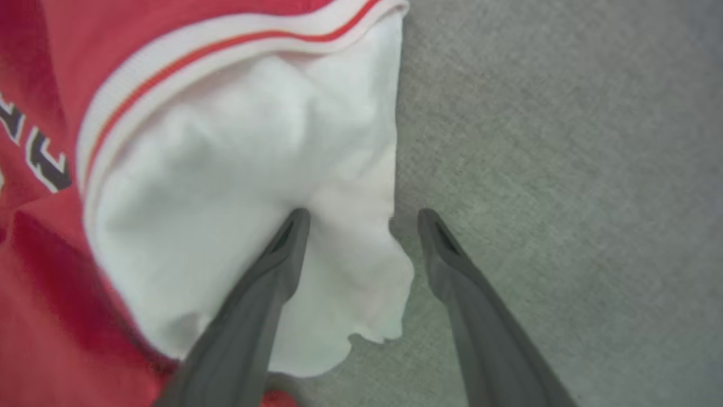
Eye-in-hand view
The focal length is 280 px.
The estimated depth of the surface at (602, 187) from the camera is 4 inches.
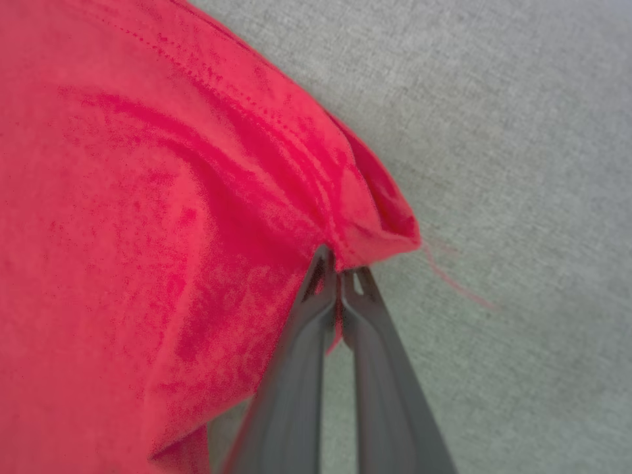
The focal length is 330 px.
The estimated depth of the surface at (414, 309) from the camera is 5 inches.
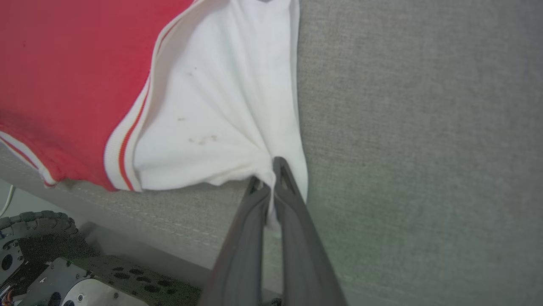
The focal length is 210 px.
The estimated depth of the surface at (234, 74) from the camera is 5 inches.
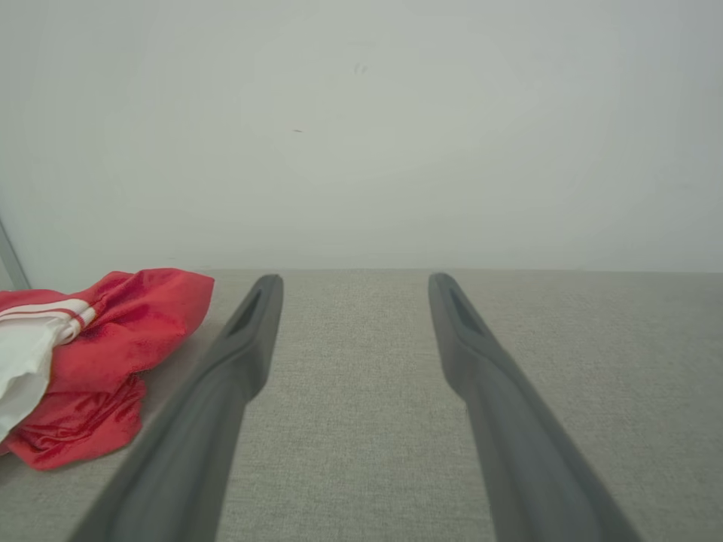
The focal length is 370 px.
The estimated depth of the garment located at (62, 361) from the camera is 9 inches.
